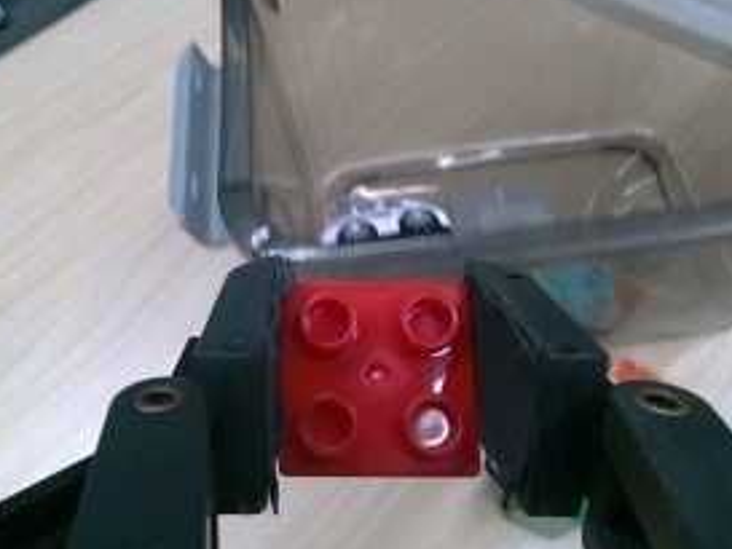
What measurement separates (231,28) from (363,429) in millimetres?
168

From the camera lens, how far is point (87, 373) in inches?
11.02

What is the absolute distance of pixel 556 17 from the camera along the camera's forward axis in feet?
1.28

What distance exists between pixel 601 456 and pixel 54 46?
1.520ft

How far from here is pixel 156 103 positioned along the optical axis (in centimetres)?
37.3

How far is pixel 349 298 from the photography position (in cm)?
10.2

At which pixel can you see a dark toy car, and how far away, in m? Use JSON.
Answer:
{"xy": [387, 223], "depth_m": 0.261}

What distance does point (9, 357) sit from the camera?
0.939ft

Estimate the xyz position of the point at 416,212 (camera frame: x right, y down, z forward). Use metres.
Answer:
(0.022, -0.027, 0.262)

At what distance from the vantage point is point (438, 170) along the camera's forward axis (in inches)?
13.07

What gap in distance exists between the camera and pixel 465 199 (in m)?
0.32

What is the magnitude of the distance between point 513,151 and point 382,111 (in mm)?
81

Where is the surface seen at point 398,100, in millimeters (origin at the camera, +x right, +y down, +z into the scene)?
(19, -107, 360)

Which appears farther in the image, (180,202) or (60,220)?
(60,220)

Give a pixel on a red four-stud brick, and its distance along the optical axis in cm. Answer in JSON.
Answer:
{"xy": [374, 384], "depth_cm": 9.8}

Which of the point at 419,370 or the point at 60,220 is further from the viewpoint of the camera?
the point at 60,220

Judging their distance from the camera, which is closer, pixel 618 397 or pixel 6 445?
pixel 618 397

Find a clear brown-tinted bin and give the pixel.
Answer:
(454,119)

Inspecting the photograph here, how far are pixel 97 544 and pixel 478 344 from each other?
0.07m

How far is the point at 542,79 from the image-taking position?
14.31 inches
